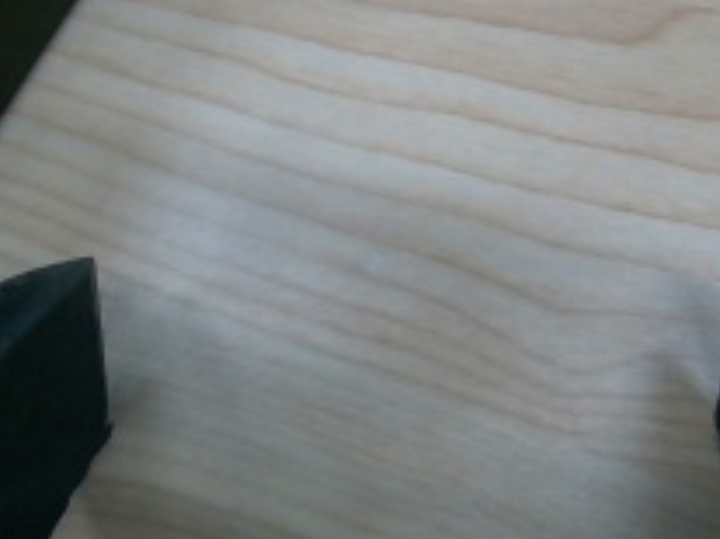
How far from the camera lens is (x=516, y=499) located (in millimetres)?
96

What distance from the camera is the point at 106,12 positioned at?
0.133 meters

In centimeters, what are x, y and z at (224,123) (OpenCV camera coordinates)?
(-2.2, -2.4, 12.2)

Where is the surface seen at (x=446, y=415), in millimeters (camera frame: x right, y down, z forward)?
(12, 19, 101)

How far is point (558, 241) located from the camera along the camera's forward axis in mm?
113

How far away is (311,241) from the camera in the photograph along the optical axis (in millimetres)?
113

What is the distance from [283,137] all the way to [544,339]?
5.1 cm

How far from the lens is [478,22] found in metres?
0.134

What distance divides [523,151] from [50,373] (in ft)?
0.260

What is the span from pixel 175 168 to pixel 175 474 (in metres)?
0.048

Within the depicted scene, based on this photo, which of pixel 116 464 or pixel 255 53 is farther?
pixel 255 53

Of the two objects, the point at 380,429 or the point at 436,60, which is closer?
the point at 380,429

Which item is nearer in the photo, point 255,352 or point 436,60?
point 255,352

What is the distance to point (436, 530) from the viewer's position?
3.71 inches

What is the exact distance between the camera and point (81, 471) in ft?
0.296

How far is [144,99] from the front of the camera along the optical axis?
4.89 inches

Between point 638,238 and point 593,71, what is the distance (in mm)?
32

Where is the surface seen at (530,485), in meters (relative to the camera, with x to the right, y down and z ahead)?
(0.022, 0.028, 0.097)

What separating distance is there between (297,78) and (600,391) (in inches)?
2.72

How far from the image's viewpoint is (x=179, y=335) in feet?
0.345

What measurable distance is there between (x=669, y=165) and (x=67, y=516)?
3.98 inches
